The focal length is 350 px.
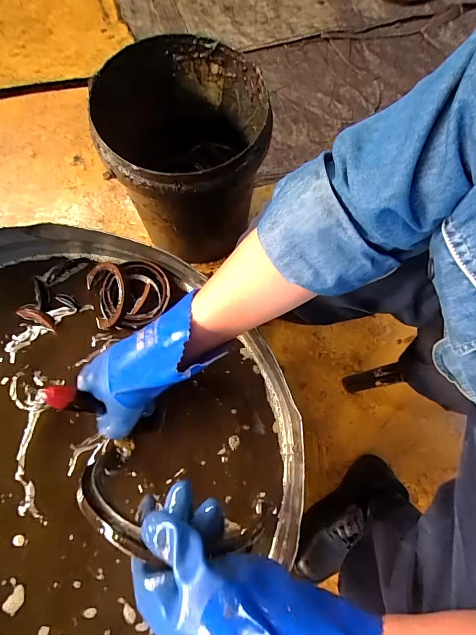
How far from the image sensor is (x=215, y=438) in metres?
0.43

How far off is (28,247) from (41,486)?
0.30 meters

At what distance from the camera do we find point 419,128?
0.20 metres

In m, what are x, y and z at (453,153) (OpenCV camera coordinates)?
(0.122, -0.092, 0.194)

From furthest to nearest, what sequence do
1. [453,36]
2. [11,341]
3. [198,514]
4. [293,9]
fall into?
[453,36] > [293,9] > [11,341] > [198,514]

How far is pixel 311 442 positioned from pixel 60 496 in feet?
1.55

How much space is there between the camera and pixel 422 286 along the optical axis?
393 mm

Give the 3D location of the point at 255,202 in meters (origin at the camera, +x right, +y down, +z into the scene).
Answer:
(0.042, -0.274, 0.827)

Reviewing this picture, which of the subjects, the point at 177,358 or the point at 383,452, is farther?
the point at 383,452

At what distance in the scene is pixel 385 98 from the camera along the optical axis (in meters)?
0.93

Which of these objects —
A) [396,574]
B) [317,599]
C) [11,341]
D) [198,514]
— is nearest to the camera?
[317,599]

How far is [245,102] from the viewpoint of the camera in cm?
60.7

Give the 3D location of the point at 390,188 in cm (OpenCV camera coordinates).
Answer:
(9.7, -8.2, 22.0)

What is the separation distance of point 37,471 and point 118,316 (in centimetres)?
20.4

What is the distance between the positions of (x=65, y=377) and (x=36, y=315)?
92mm

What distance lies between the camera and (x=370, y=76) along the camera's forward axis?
0.91 meters

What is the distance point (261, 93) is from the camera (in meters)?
0.56

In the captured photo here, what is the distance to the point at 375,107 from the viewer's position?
923 mm

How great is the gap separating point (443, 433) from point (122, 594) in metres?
0.65

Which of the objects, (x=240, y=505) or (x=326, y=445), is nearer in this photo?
(x=240, y=505)

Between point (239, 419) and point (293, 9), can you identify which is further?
point (293, 9)

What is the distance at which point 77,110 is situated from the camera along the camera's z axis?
0.87 m

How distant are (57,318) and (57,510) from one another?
23.0 cm
